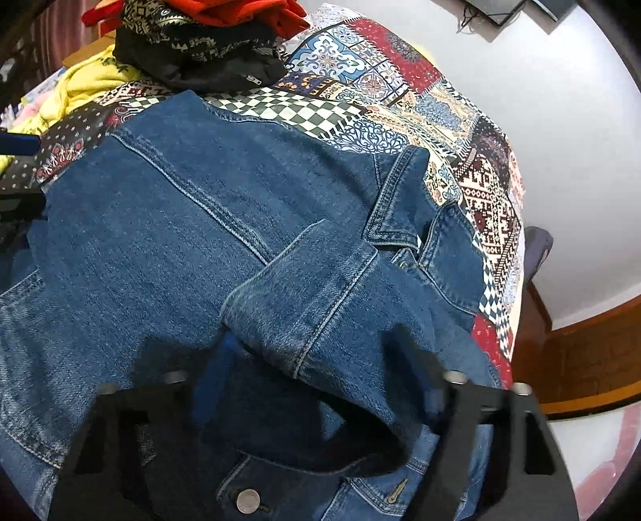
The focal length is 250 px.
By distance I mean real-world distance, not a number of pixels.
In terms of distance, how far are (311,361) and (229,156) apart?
15.1 cm

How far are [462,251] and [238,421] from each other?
0.24 metres

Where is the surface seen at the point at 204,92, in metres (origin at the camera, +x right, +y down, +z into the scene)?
(-0.142, -0.227, 0.244)

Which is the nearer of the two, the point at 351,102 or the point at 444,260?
the point at 444,260

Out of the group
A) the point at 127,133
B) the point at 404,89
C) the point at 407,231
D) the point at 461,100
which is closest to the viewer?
the point at 127,133

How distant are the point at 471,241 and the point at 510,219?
30.7cm

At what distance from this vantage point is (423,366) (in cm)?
7.6

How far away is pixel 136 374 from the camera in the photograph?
0.09m

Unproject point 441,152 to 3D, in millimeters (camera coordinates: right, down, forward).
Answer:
(219, -192, 350)

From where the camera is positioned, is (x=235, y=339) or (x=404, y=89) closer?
(x=235, y=339)

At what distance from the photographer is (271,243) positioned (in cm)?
15.2

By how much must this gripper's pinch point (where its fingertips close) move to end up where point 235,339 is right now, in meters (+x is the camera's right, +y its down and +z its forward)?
(-0.036, -0.004, -0.026)

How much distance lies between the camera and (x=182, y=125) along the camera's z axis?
0.14 metres

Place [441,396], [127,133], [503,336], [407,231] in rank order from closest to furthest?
[441,396] → [127,133] → [407,231] → [503,336]

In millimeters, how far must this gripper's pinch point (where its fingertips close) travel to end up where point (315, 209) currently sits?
94

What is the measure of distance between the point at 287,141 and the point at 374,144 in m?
0.10

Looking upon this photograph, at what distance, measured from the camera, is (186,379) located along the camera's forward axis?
2.56 inches

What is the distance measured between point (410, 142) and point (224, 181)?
0.752 feet

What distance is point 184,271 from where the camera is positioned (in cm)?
11.7

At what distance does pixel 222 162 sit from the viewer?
0.523ft

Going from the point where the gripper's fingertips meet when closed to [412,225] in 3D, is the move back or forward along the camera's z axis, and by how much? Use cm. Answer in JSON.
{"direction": "forward", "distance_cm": 7.2}

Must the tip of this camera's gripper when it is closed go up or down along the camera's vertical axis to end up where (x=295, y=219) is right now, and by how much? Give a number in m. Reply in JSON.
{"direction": "up", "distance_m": 0.069}

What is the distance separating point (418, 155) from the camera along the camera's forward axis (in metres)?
0.19

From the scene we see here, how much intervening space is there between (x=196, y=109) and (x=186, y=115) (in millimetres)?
12

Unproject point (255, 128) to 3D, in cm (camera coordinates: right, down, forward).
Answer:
(-5.1, -12.1, 19.1)

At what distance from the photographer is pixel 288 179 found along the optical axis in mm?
181

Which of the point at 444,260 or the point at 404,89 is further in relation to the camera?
the point at 404,89
